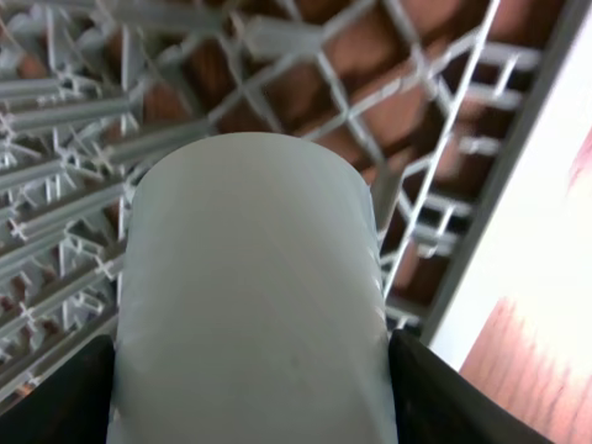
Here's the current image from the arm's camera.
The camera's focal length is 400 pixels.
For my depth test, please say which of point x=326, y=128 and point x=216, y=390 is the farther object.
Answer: point x=326, y=128
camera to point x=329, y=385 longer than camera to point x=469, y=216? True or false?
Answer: False
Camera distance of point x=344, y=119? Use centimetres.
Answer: 20.9
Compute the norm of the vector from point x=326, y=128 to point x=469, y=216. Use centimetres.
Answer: 8.4
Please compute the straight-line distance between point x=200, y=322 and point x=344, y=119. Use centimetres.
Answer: 15.9
